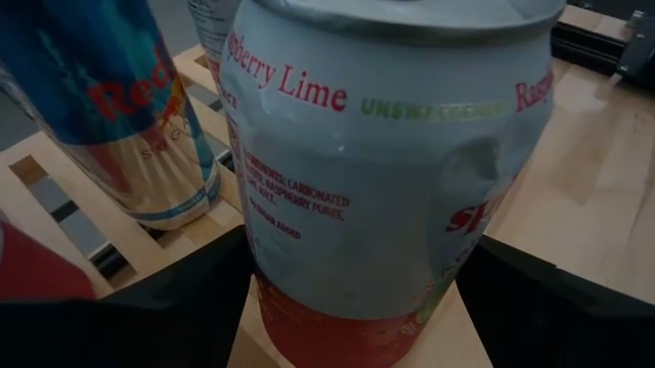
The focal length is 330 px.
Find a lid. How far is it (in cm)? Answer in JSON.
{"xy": [428, 21], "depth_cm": 4.4}
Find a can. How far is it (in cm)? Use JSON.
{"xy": [89, 77], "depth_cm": 9.7}
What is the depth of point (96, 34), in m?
0.092
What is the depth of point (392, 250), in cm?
6.1
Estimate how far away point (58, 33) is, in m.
0.086
